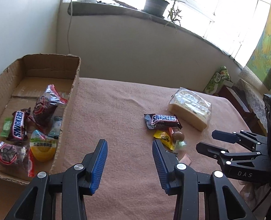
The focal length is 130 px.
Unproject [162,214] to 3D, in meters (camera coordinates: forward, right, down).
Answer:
(0.131, 0.040, 0.145)

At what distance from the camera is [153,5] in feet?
1.689

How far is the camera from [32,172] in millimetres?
106

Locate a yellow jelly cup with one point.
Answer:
(43, 146)

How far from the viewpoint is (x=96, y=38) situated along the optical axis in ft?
1.825

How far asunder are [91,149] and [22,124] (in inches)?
4.66

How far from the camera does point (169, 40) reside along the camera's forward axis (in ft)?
2.110

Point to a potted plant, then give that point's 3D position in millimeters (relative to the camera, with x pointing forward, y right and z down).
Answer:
(155, 5), at (511, 114, -558)

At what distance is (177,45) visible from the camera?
681 mm

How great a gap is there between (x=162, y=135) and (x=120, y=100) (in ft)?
0.370

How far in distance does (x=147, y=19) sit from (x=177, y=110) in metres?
0.534

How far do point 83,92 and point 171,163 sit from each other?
23.8cm

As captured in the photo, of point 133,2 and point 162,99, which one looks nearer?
point 162,99

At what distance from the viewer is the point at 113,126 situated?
22.1cm

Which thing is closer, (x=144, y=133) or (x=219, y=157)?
(x=219, y=157)

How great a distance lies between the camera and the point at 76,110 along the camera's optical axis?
219 millimetres

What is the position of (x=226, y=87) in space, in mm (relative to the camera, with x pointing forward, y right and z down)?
(840, 739, -180)

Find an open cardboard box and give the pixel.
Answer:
[28, 64]

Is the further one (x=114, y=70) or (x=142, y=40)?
(x=114, y=70)

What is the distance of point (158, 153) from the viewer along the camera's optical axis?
0.297 feet
